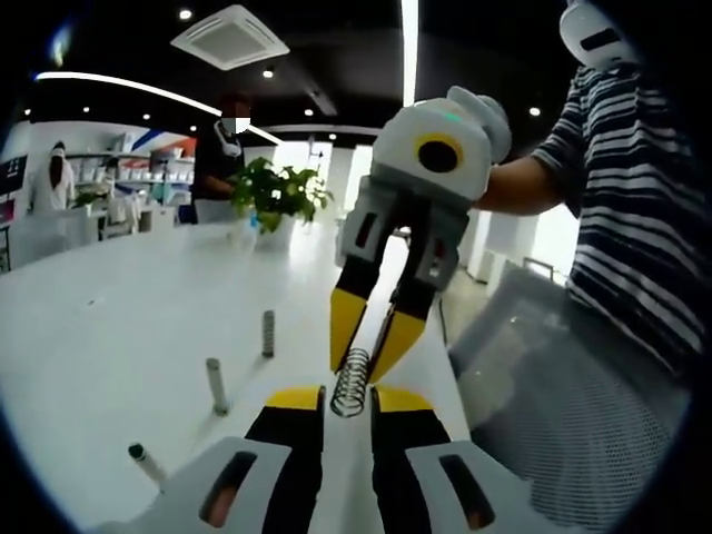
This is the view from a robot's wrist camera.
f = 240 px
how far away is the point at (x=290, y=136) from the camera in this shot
191.3 in.
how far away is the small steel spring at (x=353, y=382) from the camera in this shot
4.8 in.
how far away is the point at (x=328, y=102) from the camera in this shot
136.6 in.
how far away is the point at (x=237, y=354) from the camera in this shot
9.7 in.
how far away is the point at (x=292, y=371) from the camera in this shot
9.6 in.
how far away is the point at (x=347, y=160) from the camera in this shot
182.4 in.
